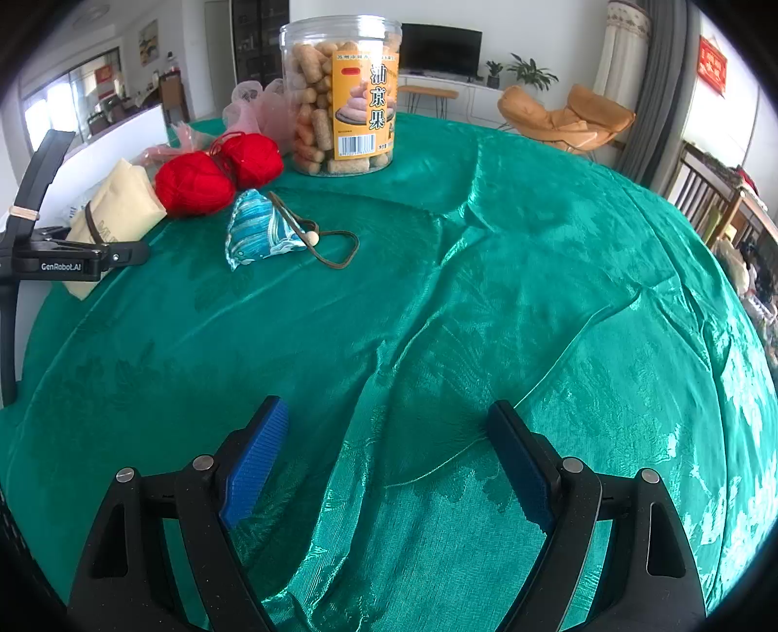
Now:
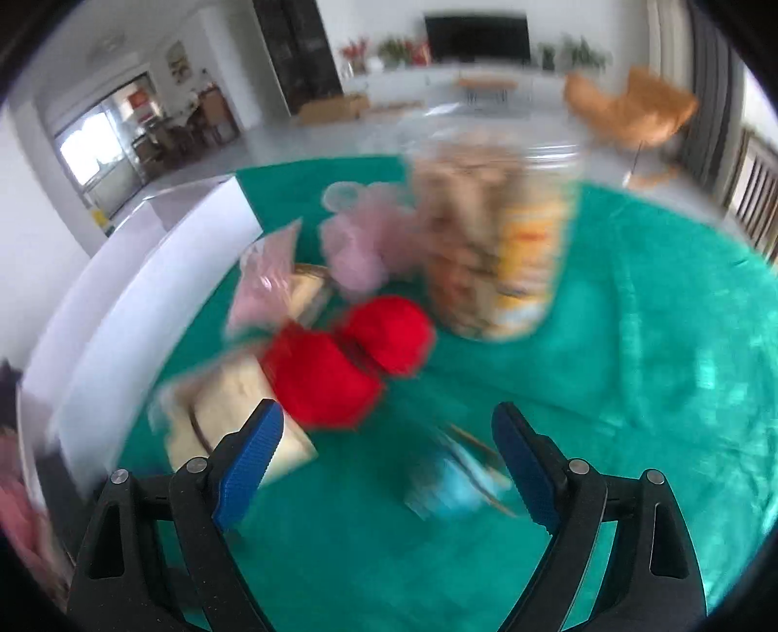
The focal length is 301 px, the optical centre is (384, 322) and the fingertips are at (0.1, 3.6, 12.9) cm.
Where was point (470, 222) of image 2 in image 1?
[311, 65]
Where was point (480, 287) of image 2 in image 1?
[317, 114]
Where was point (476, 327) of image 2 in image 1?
[323, 162]
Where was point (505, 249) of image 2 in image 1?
[333, 79]
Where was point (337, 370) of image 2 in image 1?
[203, 169]
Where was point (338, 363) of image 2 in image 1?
[205, 165]
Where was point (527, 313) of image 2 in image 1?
[362, 148]
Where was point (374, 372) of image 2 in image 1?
[231, 180]
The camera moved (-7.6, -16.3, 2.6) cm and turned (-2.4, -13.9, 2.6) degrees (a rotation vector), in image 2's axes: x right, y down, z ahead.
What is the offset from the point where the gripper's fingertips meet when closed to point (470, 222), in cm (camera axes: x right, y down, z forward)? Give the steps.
Same point in image 1: (311, 65)
Lens distortion: too large to triangulate
Depth ≈ 15.0 cm
Right of the camera ≈ 4.6 cm
Down from the camera ≈ -5.3 cm
From the fingertips = (right, down, depth) - fingertips = (4.6, -5.3, 15.0) - (0.1, 3.6, 12.9) = (4.5, -8.9, 2.1) cm
If I closed now, would that point be between the fingertips? no
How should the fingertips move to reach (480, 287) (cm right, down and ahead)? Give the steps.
Same point in image 1: (317, 114)
Lens distortion: too large to triangulate
Depth ≈ 18.1 cm
Right of the camera ≈ 6.0 cm
Down from the camera ≈ -2.2 cm
From the fingertips = (right, down, depth) - fingertips = (6.0, -2.2, 18.1) - (0.1, 3.6, 12.9) = (5.9, -5.8, 5.2) cm
If I closed now, would that point be between the fingertips? no
